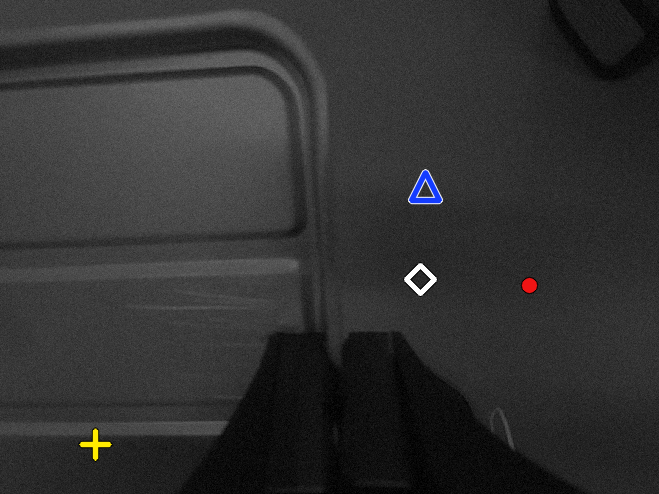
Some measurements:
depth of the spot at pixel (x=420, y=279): 1027 mm
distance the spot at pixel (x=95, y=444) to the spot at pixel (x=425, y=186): 959 mm
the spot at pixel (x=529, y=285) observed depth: 1017 mm
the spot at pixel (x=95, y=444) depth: 146 mm
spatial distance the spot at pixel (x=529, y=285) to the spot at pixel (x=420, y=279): 214 mm
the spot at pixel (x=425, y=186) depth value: 1055 mm
